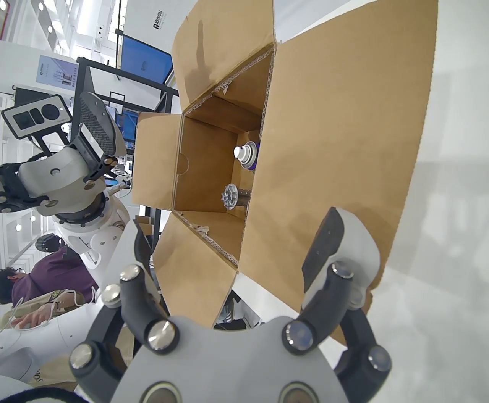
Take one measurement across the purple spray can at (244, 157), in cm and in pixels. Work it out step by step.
Actual span ≈ 4.1 cm
Edge pixels: (243, 167), (248, 141)
Span in the image = sqrt((248 - 243)^2 + (167 - 141)^2) = 26 px
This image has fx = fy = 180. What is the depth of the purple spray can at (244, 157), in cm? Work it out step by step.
Distance from the camera = focal length * actual span / span in the image = 180 * 4.1 / 26 = 28.4 cm
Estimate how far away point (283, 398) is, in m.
0.045
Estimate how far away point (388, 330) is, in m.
0.205
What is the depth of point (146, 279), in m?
0.079
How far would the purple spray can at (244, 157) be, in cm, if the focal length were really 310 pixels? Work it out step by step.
Distance from the camera = focal length * actual span / span in the image = 310 * 4.1 / 26 = 48.9 cm
